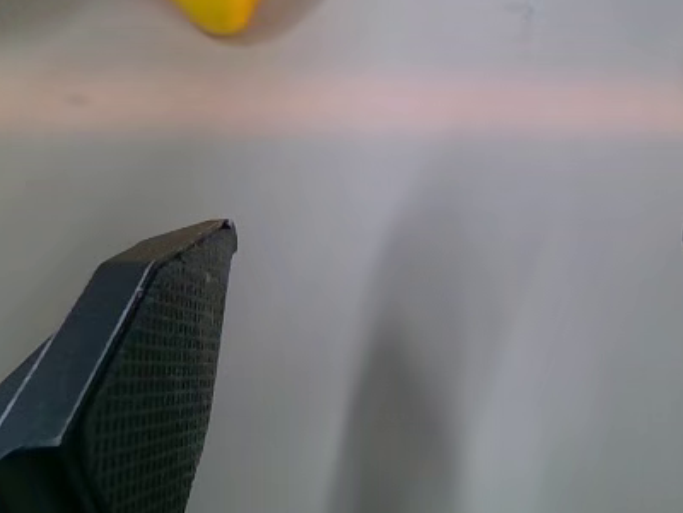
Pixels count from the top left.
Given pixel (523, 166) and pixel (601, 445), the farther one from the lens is pixel (523, 166).
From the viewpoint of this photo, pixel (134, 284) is 7 cm away.
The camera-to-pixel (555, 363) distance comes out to 15 cm.
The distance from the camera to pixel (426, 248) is 17 cm.
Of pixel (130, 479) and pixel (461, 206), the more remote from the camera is pixel (461, 206).
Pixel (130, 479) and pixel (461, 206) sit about 13 cm from each other.
